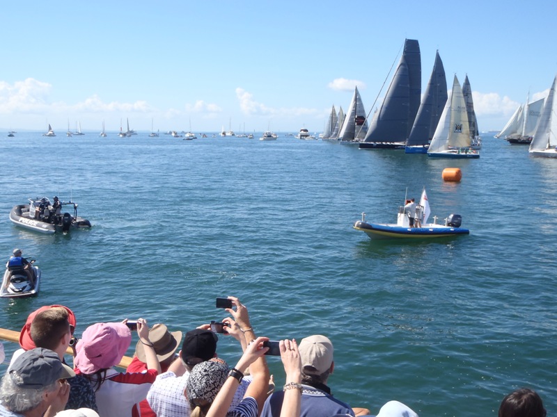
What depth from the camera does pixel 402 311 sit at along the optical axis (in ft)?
53.7

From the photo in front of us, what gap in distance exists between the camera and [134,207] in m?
36.8

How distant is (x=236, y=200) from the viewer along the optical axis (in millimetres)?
40844

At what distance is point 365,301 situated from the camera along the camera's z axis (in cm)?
1727

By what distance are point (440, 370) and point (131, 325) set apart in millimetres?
9302

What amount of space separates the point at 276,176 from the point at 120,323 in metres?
57.7

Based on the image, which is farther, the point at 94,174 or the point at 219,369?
the point at 94,174

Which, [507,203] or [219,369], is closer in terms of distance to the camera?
[219,369]

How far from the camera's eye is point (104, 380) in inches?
170

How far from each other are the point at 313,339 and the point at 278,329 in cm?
1073

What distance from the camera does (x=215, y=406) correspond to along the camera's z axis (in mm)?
3609

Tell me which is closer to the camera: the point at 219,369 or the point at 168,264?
the point at 219,369

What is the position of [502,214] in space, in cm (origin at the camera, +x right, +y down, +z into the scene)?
(1563, 41, 3459)

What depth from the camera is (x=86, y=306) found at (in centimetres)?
1675

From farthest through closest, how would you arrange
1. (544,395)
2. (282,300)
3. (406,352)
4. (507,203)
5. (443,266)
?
(507,203)
(443,266)
(282,300)
(406,352)
(544,395)

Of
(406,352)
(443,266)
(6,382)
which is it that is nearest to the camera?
(6,382)

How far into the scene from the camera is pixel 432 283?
19125mm

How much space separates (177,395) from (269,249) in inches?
792

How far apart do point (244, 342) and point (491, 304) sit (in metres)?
14.1

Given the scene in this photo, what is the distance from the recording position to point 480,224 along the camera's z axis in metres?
31.0

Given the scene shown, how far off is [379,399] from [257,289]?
808 cm

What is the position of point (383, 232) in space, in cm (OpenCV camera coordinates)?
(525, 120, 2467)

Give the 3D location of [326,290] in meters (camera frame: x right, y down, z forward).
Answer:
(1.79, 3.02, 18.30)
